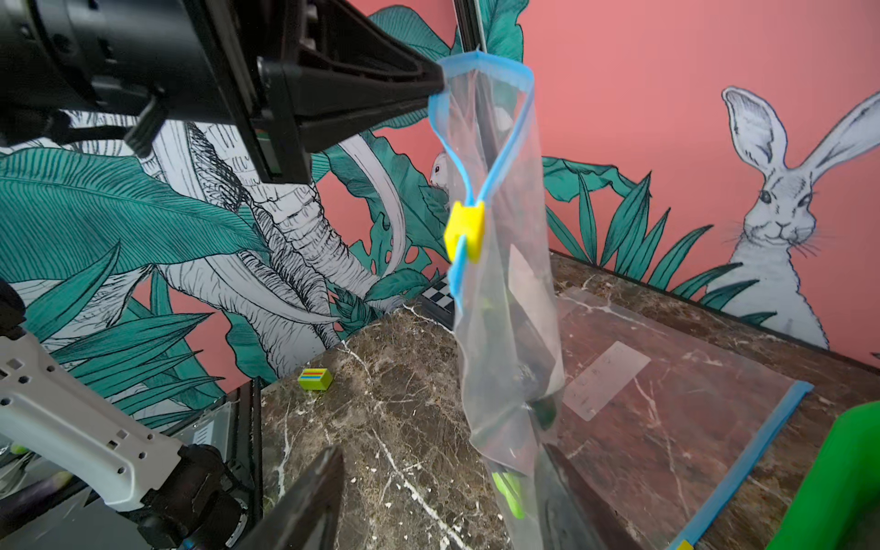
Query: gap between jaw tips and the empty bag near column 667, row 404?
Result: ~43.1 cm
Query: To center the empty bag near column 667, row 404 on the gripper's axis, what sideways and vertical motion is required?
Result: 29.4 cm to the right and 21.8 cm down
